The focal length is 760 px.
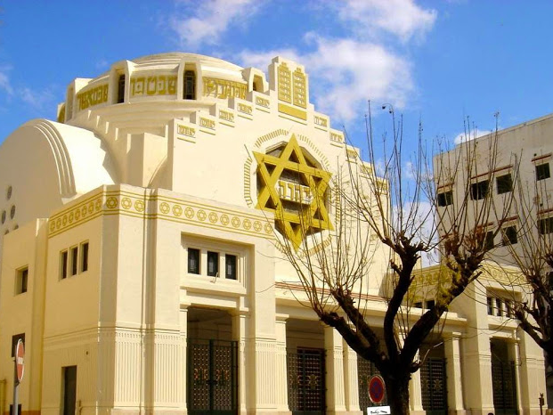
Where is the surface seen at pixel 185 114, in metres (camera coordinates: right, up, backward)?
(-3.38, 3.46, -28.43)

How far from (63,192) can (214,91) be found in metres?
8.32

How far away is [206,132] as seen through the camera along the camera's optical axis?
24371 millimetres

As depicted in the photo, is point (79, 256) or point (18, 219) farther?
point (18, 219)

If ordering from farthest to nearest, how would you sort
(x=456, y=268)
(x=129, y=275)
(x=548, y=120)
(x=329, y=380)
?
(x=548, y=120) → (x=329, y=380) → (x=129, y=275) → (x=456, y=268)

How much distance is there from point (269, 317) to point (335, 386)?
3450 mm

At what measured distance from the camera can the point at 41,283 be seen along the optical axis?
21067 millimetres

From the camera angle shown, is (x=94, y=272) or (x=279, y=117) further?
(x=279, y=117)

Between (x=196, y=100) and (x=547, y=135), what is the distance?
65.1ft

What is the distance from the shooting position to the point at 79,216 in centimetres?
1985

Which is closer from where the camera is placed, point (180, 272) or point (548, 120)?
point (180, 272)

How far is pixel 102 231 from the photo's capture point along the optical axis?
61.5ft

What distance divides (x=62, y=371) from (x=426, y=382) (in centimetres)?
1258

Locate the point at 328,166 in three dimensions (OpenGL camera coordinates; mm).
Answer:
(1856, 1456, -27472)

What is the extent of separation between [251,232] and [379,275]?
26.7 feet

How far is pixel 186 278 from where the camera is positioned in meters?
19.7

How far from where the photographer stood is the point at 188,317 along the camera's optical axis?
2440 centimetres

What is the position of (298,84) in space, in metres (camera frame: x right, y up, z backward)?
(0.81, 4.50, -27.86)

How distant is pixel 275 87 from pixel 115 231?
33.9 feet

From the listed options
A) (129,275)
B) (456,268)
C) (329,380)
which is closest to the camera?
(456,268)

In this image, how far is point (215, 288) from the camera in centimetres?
2011

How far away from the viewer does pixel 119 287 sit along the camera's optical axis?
18.3m

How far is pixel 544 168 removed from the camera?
39.0 metres
